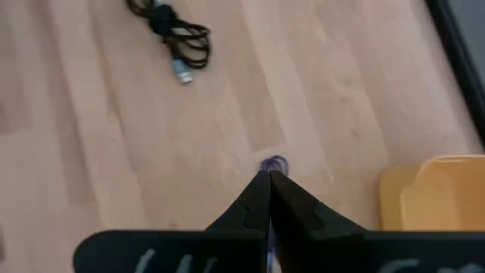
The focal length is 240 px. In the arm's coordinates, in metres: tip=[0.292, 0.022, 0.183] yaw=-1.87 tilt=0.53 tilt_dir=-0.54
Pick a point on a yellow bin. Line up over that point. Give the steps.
Yellow bin: at (432, 192)
Where the gripper would land: (228, 176)
Error right in the image ≈ 0.286 m
Error up in the image ≈ -0.022 m
Image right, in the arm's axes = (cos(yaw), sin(yaw)) = (cos(-1.87), sin(-1.87)) = (-0.295, -0.956)
Image up, in the arm's axes = (-sin(yaw), cos(yaw)) = (0.956, -0.295)
Move = error right × image right + error up × image up = 0.286 × (-0.295, -0.956) + (-0.022) × (0.956, -0.295) = (-0.105, -0.267) m
Goal = tip + move = (0.292, 0.022) + (-0.105, -0.267) = (0.187, -0.245) m
Length of the move = √((-0.105)² + (-0.267)²) = 0.287 m
Lined up to begin with (within 0.02 m)? 0.287 ≥ 0.02, so no
